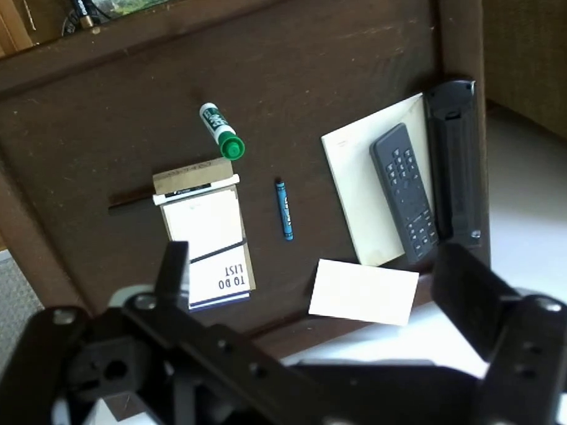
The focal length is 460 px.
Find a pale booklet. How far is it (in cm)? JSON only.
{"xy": [353, 177], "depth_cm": 50.3}
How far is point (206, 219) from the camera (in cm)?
47.3
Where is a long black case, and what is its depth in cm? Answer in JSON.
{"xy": [453, 165], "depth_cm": 48.0}
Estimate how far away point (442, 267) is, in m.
0.153
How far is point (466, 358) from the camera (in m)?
0.534
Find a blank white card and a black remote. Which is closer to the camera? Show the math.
Blank white card: pixel (362, 291), depth ≈ 56.6 cm
Black remote: pixel (403, 190), depth ≈ 48.9 cm
Comparison: 48.9 < 56.6
Closer: black remote
